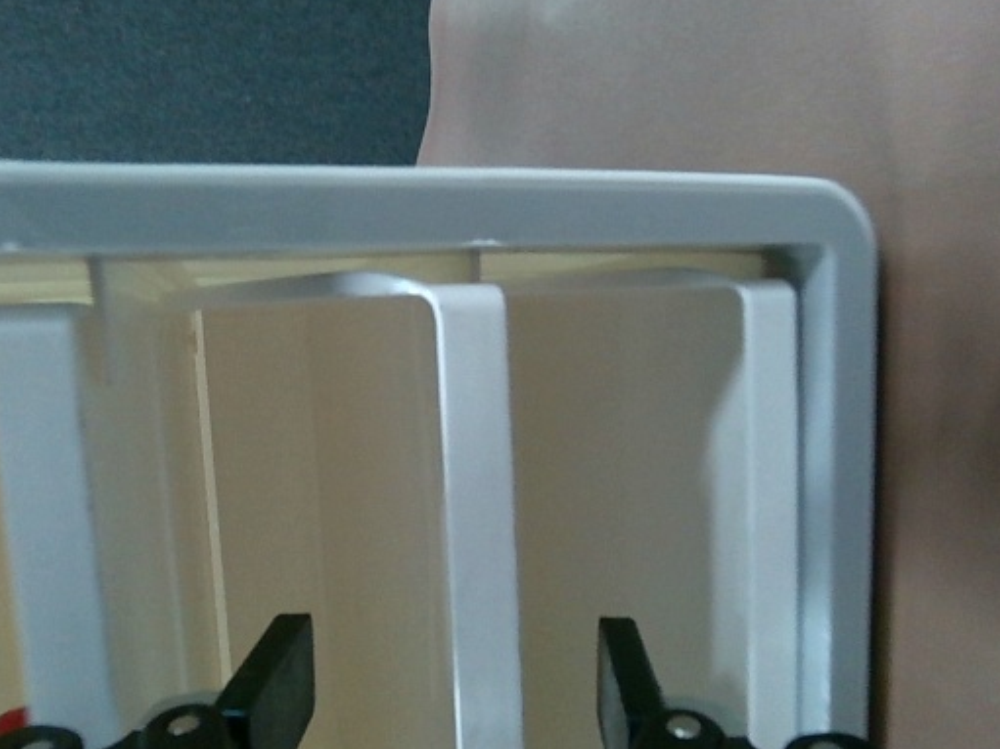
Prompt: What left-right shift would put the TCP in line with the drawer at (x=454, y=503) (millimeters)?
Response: 3 mm right

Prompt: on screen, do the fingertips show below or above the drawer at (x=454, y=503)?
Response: below

